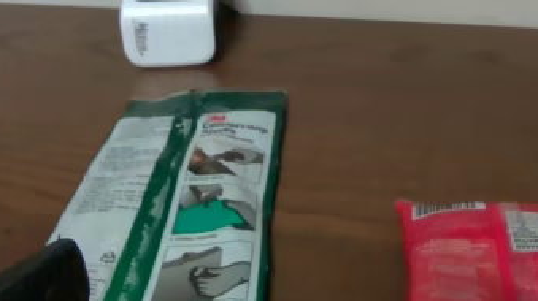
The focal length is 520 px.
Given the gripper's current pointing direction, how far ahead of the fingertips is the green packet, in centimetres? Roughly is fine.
Around 19 centimetres
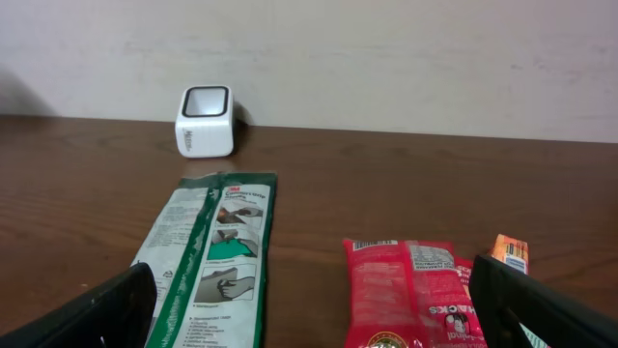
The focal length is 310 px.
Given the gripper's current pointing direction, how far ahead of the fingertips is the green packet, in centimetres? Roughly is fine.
Around 19 centimetres
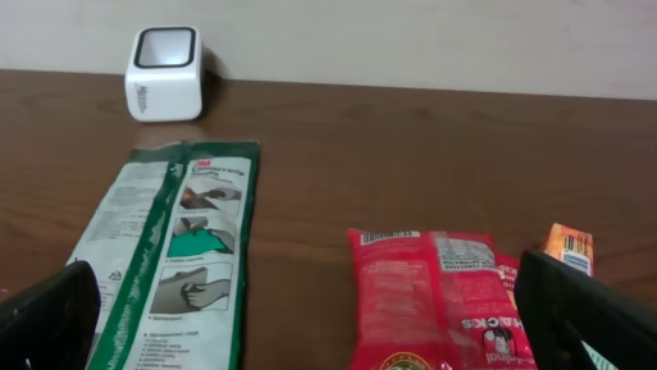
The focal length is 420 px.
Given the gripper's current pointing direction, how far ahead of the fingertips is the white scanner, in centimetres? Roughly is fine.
Around 39 centimetres
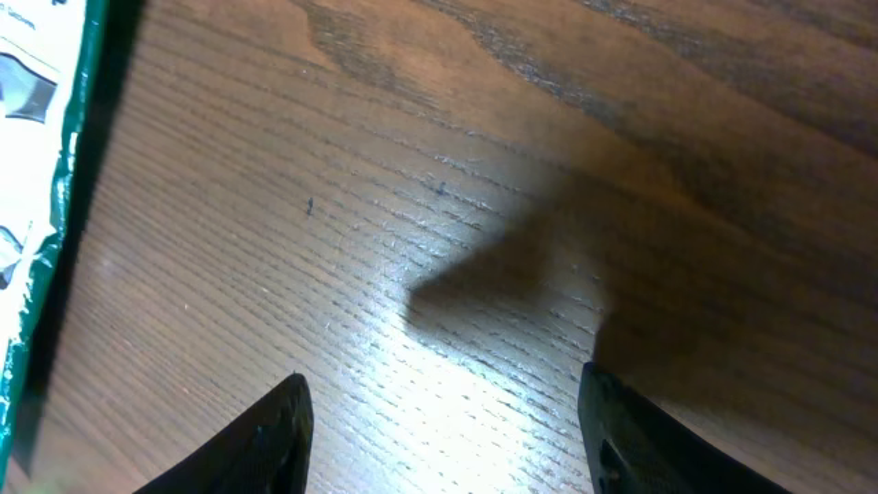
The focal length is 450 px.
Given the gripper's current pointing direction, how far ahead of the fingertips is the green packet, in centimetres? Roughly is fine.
Around 6 centimetres
